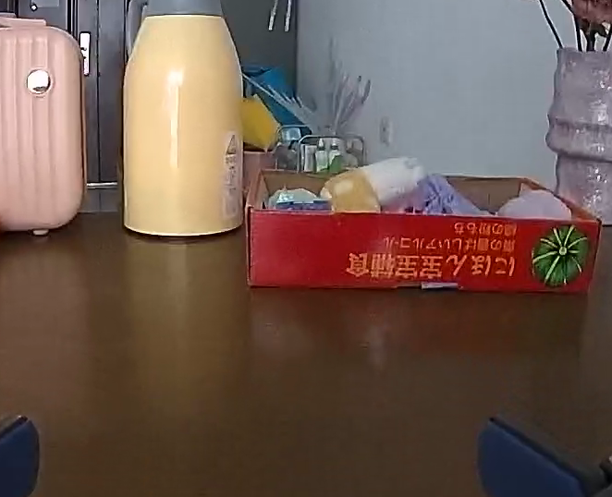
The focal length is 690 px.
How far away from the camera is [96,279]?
616mm

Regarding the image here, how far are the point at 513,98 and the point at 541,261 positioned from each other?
0.994 meters

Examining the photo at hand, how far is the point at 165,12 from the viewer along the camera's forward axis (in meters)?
0.726

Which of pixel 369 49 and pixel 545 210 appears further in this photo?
pixel 369 49

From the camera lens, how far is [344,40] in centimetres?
264.8

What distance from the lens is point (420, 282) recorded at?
0.614m

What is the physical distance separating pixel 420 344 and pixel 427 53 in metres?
1.589

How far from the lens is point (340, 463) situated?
1.129 feet

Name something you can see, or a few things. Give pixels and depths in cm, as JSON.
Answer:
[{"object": "yellow thermos", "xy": [181, 103], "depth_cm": 73.2}, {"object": "brown table", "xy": [265, 370], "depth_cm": 45.0}, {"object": "red cardboard box", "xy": [422, 260], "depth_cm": 60.9}]

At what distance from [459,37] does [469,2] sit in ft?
0.346

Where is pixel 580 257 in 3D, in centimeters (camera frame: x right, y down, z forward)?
(25.7, 0.8, 61.2)

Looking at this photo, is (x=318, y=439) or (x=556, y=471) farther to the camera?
(x=318, y=439)

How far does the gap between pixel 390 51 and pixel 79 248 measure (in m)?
1.689

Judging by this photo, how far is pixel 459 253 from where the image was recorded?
0.607m

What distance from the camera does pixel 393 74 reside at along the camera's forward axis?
2194 mm

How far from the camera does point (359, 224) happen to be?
1.957ft

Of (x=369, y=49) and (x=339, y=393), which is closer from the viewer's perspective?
(x=339, y=393)

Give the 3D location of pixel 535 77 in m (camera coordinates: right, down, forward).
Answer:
(0.498, -0.367, 1.402)
